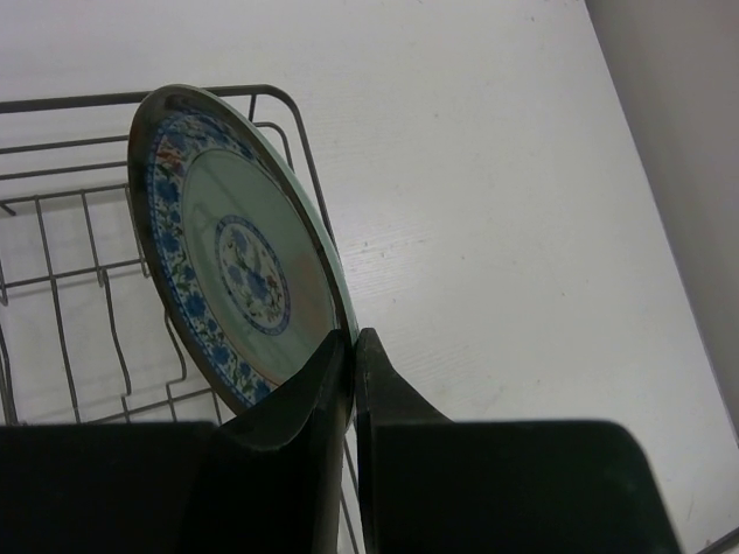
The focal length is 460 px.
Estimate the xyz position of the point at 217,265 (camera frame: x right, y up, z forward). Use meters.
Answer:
(-0.068, 0.005, 0.206)

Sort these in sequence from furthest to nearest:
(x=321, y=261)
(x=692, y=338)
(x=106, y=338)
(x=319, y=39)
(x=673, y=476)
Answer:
(x=692, y=338)
(x=673, y=476)
(x=319, y=39)
(x=106, y=338)
(x=321, y=261)

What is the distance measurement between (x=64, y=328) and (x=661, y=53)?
70.9 centimetres

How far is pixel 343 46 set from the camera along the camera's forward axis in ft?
1.532

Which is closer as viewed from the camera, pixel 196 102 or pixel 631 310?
pixel 196 102

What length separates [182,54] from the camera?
415 mm

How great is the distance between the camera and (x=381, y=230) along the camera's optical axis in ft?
1.451

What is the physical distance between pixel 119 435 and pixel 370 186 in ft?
1.397

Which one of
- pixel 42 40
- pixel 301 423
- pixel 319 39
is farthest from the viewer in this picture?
pixel 319 39

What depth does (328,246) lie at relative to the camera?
0.457 ft

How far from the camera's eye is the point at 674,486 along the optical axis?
0.492 metres

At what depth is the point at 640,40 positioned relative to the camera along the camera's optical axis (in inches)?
23.01

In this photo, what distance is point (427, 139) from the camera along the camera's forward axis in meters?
0.477

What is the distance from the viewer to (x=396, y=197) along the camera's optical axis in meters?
0.453

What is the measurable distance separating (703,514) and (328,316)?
0.562 meters

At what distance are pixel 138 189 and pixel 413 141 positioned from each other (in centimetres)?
32.0

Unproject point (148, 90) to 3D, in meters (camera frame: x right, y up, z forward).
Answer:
(-0.192, 0.163, 0.400)

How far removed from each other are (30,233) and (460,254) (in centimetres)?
37.0

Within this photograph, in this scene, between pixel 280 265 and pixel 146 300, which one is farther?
pixel 146 300

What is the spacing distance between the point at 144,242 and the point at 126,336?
0.581 ft

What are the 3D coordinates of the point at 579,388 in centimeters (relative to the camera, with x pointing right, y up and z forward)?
(22.0, -11.7, 47.8)

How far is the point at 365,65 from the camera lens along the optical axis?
47.1 centimetres

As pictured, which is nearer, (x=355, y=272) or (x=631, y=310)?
(x=355, y=272)
